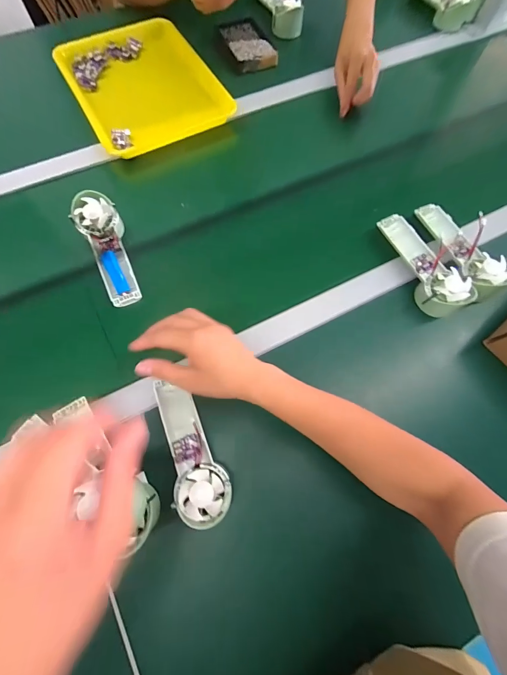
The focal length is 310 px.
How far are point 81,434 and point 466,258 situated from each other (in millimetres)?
547

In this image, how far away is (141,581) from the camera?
0.363m

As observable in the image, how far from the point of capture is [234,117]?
575mm

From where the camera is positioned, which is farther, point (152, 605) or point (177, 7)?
point (177, 7)

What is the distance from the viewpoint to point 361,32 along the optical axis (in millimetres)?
568

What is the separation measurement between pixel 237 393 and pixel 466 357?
1.182 feet

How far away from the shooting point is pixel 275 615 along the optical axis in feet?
1.203

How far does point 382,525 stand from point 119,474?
302mm

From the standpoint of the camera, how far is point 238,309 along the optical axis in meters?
0.616

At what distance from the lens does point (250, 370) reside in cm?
33.1

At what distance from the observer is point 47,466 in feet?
0.497

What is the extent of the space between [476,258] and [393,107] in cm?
63.1

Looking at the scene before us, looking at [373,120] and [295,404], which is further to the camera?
[373,120]

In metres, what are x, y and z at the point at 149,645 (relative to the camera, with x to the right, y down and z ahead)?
(-0.115, 0.340, 0.341)

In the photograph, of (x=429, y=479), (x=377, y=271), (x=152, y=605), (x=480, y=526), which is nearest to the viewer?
(x=480, y=526)

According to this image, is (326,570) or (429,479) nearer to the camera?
(429,479)

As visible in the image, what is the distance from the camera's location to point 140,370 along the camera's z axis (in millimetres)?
340

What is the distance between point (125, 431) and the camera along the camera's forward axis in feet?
0.622

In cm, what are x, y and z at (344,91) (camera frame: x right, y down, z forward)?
(17.2, -46.6, 58.5)

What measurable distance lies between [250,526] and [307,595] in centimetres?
9.8

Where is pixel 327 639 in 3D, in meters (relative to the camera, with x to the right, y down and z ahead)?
(0.082, 0.334, 0.341)

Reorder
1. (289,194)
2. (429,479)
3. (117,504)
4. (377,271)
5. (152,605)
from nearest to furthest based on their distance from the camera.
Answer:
1. (117,504)
2. (429,479)
3. (152,605)
4. (377,271)
5. (289,194)

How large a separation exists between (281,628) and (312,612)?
4.0 cm
